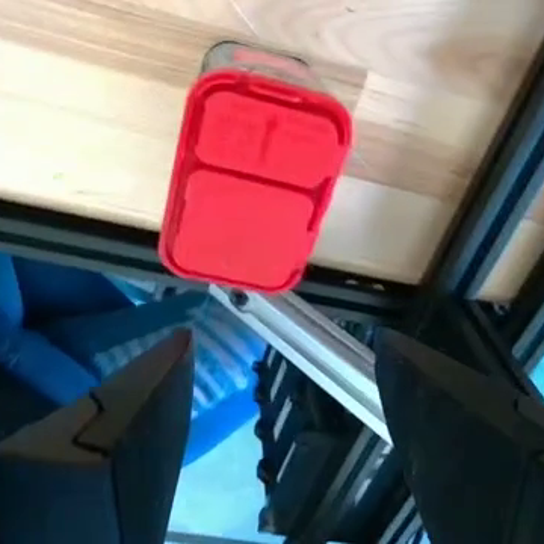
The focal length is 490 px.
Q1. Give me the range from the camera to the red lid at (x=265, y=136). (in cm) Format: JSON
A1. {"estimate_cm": 13.7}

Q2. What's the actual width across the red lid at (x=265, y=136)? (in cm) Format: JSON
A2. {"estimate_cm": 4.7}

